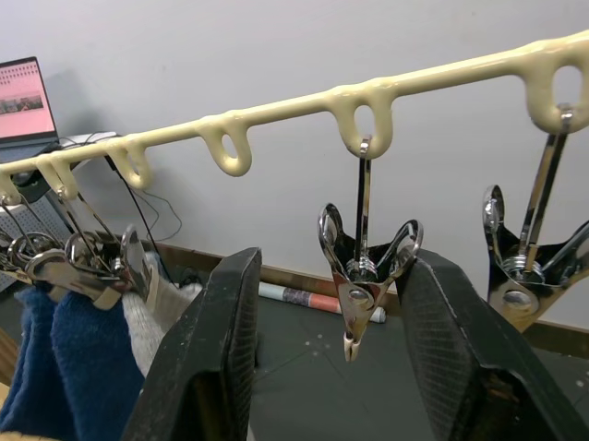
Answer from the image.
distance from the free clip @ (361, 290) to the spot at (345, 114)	5 cm.
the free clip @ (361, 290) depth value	10 cm.
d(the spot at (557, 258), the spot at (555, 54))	5 cm.
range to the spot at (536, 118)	8 cm.
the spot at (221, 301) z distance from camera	7 cm.
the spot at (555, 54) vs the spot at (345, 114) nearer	The spot at (555, 54).
